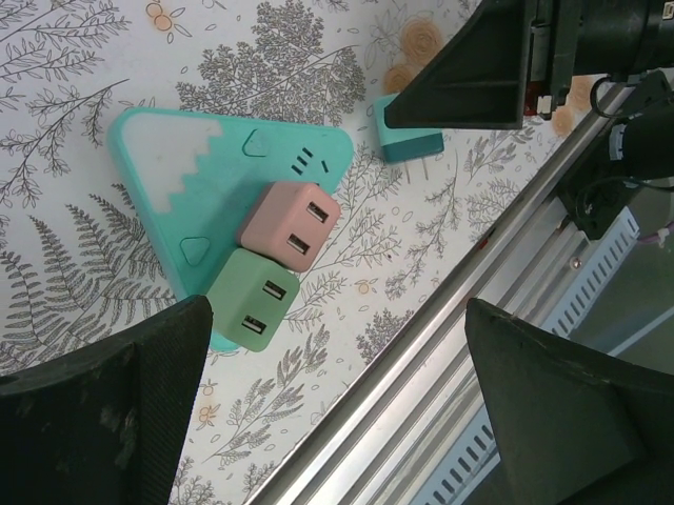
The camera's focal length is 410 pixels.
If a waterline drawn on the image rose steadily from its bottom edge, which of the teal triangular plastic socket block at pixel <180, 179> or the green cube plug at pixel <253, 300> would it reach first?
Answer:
the green cube plug
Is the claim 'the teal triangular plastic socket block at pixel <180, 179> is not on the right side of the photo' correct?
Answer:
yes
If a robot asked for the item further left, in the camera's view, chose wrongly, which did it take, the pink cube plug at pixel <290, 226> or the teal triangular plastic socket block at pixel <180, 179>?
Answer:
the pink cube plug
